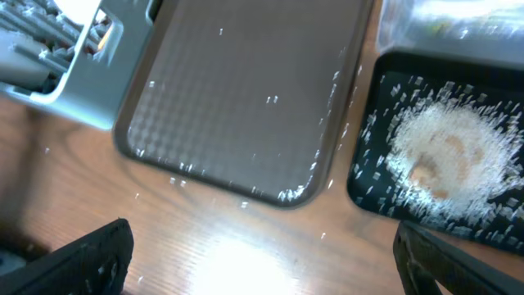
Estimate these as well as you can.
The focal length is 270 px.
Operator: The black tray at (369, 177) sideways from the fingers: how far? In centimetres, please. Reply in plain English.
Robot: The lateral move that lines the hand up with the black tray at (369, 177) is 12.7 cm to the right.
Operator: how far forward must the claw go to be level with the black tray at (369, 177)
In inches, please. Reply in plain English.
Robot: The remaining forward travel before the fingers are even with the black tray at (369, 177) is 7.7 in.
